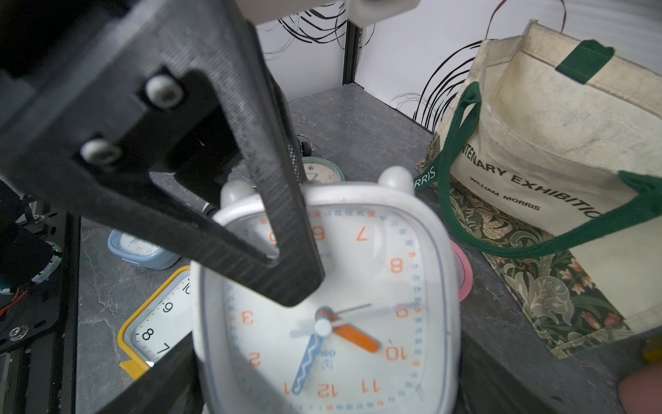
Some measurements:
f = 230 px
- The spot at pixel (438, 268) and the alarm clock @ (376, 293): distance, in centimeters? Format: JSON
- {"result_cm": 2.1}
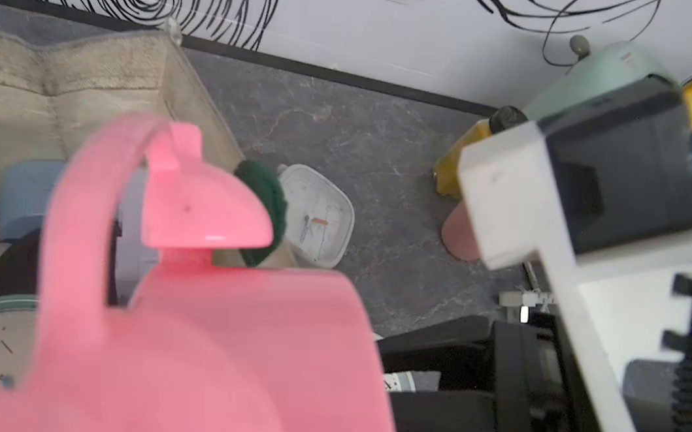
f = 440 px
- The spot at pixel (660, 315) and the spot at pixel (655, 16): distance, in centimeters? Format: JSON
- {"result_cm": 66.2}
